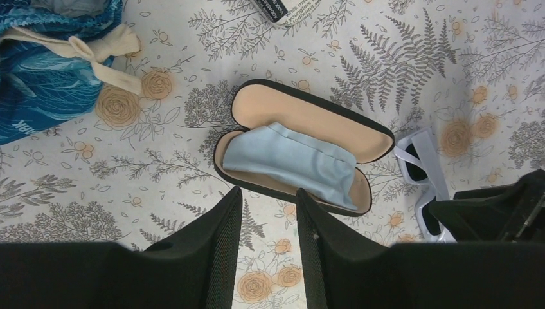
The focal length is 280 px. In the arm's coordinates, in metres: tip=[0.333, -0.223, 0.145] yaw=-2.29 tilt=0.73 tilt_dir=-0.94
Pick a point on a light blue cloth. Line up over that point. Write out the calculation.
Light blue cloth: pixel (273, 151)
Spot straight below the gripper: (249, 159)
Gap right in the picture ≈ 0.024 m
Gap up in the picture ≈ 0.005 m
Picture right, in the arm's axes = (cos(yaw), sin(yaw)) = (cos(-2.29), sin(-2.29)) = (-0.659, -0.752)
Picture up, in the arm's axes = (-sin(yaw), cos(yaw)) = (0.752, -0.659)
Move = gap right · picture right + gap up · picture up = 0.024 · (-0.659, -0.752) + 0.005 · (0.752, -0.659) = (-0.012, -0.021) m
New position = tip + move = (0.333, -0.223) + (-0.012, -0.021) = (0.321, -0.244) m
Length of the move = √((-0.012)² + (-0.021)²) = 0.024 m
Lined up already (within 0.02 m)? 0.024 ≥ 0.02, so no
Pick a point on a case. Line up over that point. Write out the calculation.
Case: pixel (267, 102)
Spot straight below the gripper: (249, 159)
Gap right in the picture ≈ 0.017 m
Gap up in the picture ≈ 0.051 m
Picture right, in the arm's axes = (cos(yaw), sin(yaw)) = (cos(-2.29), sin(-2.29)) = (-0.659, -0.752)
Picture up, in the arm's axes = (-sin(yaw), cos(yaw)) = (0.752, -0.659)
Move = gap right · picture right + gap up · picture up = 0.017 · (-0.659, -0.752) + 0.051 · (0.752, -0.659) = (0.027, -0.046) m
New position = tip + move = (0.333, -0.223) + (0.027, -0.046) = (0.360, -0.269) m
Length of the move = √(0.027² + (-0.046)²) = 0.053 m
Lined up already (within 0.02 m)? 0.053 ≥ 0.02, so no
